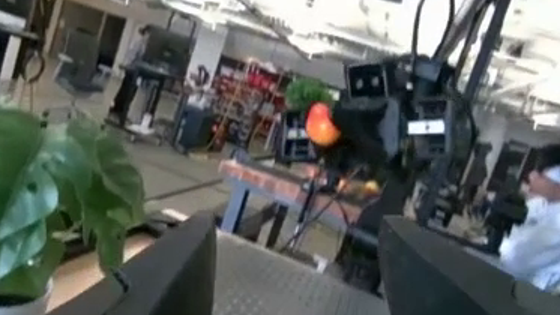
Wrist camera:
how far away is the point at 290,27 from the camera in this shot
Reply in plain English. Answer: From where the picture was taken, the point at 290,27 is about 540.7 cm away.
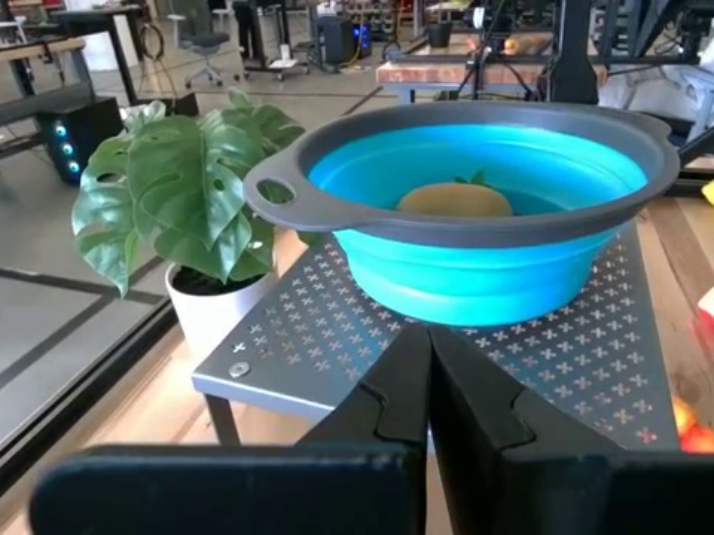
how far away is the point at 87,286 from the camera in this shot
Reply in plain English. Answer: From where the picture was taken, the point at 87,286 is about 215.6 cm away.
